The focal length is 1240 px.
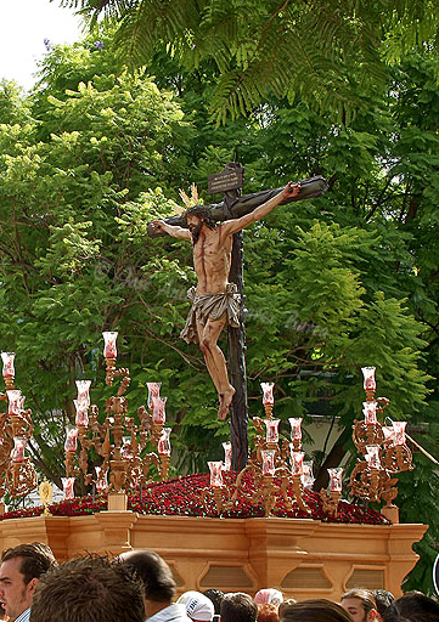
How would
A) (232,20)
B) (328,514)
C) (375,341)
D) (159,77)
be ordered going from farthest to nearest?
(159,77) > (375,341) > (328,514) > (232,20)

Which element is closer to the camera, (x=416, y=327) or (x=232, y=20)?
(x=232, y=20)

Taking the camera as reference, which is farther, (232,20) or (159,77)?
(159,77)

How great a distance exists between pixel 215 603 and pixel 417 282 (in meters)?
14.6

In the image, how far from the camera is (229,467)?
1411cm

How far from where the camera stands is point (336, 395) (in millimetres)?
22069

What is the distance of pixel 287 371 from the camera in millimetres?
22462

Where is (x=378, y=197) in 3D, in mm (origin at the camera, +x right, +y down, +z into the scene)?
(3096, -2209, 24256)

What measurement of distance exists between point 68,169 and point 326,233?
184 inches

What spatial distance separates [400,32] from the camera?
5.10 meters

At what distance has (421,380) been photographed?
20.8 meters

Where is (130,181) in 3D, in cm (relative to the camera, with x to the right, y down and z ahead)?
(-161, -235, 2254)

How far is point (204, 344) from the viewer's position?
1352cm

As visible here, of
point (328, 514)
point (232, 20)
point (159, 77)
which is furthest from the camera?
point (159, 77)

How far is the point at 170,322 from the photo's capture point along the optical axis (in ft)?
67.7

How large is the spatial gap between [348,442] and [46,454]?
5.41 meters

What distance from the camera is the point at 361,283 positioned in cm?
2198

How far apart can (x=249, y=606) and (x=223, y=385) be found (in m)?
8.74

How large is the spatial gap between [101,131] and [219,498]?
37.6ft

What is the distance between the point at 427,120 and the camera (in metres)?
23.5

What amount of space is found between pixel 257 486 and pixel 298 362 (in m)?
10.3

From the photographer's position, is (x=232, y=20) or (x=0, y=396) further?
(x=0, y=396)

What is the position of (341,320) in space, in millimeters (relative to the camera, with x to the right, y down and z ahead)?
(2074, 157, 21201)
